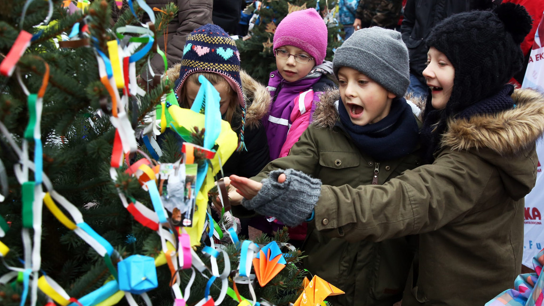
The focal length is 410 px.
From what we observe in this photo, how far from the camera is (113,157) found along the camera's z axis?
1047 millimetres

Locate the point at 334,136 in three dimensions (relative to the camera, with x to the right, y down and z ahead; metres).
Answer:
(0.33, -0.09, 2.21)

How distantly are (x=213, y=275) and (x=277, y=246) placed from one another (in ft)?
1.11

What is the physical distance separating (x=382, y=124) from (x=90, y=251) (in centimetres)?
156

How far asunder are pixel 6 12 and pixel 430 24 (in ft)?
14.0

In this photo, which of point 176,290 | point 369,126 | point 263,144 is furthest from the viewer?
point 263,144

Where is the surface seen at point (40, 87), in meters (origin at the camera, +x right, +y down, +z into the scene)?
(-0.55, -0.16, 0.99)

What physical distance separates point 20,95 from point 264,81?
12.5 feet

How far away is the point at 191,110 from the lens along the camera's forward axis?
1.36m

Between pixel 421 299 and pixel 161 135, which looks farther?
pixel 161 135

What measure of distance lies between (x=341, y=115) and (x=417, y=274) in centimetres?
95

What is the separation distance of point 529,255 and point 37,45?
3.97m

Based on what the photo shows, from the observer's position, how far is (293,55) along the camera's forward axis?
3222 mm

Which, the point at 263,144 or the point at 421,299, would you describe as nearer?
the point at 421,299

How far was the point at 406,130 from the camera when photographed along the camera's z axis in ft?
7.04

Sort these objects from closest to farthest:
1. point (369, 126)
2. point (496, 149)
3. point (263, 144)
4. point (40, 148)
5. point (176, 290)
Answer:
point (40, 148) < point (176, 290) < point (496, 149) < point (369, 126) < point (263, 144)

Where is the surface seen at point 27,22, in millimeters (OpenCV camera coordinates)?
(-626, -334, 1055)

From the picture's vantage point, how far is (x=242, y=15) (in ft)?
21.1

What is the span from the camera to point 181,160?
1.16m

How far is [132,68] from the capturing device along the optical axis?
113 cm

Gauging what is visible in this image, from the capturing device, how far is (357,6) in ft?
19.5

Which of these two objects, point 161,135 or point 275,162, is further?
point 161,135

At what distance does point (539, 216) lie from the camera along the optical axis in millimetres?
3533
